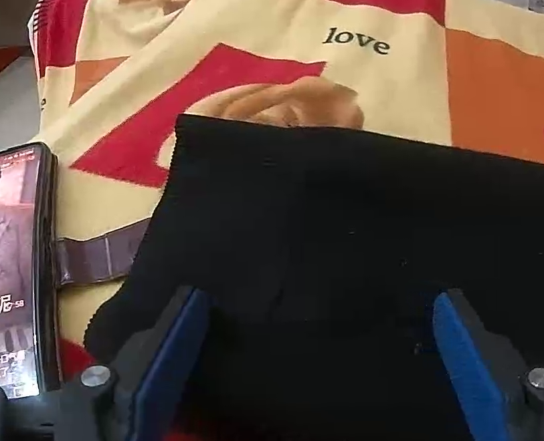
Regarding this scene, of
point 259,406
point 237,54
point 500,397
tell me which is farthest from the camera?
point 237,54

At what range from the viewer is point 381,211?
0.14 m

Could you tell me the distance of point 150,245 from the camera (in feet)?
0.43

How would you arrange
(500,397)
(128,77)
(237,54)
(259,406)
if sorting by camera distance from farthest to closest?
(237,54)
(128,77)
(259,406)
(500,397)

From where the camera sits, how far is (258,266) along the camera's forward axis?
0.420 ft

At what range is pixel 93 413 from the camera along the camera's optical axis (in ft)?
0.21

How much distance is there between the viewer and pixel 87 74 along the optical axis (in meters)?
0.48

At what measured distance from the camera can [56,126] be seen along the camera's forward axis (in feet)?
0.71

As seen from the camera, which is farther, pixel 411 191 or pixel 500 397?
pixel 411 191

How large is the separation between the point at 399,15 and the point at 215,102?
0.19m

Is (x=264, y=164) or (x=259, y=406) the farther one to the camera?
(x=264, y=164)

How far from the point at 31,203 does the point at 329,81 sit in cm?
19.6

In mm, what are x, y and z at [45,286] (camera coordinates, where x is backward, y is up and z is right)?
(-131, -25, -81)

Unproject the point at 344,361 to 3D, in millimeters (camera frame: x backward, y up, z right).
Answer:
(-109, -40, 19)

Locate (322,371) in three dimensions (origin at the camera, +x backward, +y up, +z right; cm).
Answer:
(-10.7, -4.1, 1.3)

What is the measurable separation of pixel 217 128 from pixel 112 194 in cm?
6.2

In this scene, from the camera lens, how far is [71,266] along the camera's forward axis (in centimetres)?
14.5

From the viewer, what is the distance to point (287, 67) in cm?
27.6

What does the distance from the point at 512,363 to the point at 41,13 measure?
2.313 ft

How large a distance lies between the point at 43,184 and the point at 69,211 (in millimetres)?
18

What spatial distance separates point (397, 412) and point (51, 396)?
0.08 m

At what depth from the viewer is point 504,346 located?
0.08 m
